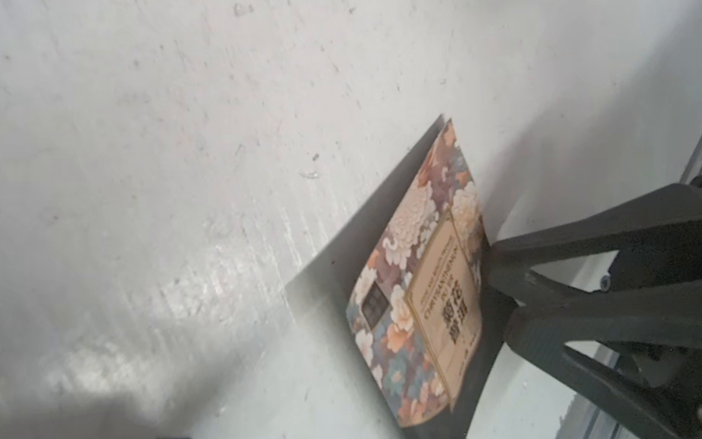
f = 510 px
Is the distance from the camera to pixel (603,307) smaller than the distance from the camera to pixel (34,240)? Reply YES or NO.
NO
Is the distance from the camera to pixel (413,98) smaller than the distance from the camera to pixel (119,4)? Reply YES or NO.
NO
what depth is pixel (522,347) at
Roughly 184 mm.
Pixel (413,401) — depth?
Close to 161 mm.
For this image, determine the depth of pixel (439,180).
Roughly 167 mm.
